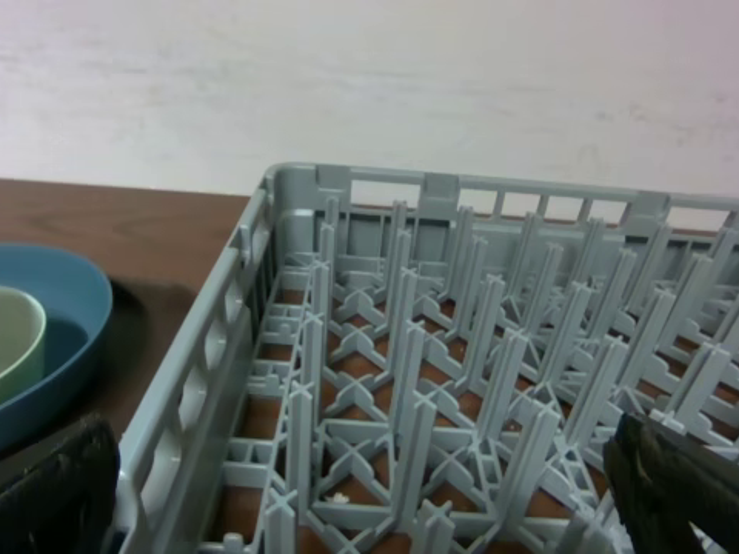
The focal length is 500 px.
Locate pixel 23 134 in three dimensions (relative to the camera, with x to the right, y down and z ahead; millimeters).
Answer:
(-404, -166, 565)

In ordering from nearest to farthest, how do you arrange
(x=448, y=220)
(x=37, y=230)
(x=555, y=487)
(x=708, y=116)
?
(x=555, y=487) < (x=448, y=220) < (x=37, y=230) < (x=708, y=116)

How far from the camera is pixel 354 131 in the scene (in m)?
0.565

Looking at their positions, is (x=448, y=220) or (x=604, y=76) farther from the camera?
(x=604, y=76)

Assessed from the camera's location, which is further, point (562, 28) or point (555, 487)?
point (562, 28)

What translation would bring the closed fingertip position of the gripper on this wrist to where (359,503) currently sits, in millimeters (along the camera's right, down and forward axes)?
(-2, 83, 163)

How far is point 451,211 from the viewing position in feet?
1.457

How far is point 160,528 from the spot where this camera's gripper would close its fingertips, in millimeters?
135

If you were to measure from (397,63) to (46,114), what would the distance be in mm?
401

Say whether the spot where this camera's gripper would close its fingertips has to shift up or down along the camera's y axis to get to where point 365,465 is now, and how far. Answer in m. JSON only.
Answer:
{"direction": "down", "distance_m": 0.065}

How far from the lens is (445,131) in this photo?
565mm

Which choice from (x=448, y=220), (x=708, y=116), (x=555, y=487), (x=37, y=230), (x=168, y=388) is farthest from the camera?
(x=708, y=116)

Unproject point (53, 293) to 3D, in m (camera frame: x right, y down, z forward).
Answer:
(-0.238, 0.012, 0.366)

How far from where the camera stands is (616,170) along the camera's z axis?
1.927ft

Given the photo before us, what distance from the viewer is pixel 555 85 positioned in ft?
1.774

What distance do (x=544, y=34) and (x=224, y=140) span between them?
1.194 feet

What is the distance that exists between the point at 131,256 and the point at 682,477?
47.8cm

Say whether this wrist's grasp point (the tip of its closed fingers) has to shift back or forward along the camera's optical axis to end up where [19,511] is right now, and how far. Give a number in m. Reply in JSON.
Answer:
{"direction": "back", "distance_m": 0.028}

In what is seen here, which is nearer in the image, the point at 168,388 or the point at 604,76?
the point at 168,388

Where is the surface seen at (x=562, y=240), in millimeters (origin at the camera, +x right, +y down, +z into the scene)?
(172, -32, 450)

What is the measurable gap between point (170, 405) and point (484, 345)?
0.673ft

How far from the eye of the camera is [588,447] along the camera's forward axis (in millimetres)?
302

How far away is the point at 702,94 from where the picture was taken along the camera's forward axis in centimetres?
54.6

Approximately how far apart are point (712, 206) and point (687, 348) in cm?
12.9

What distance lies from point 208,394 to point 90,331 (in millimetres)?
155

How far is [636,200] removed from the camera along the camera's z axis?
0.438m

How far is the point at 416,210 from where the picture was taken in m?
0.443
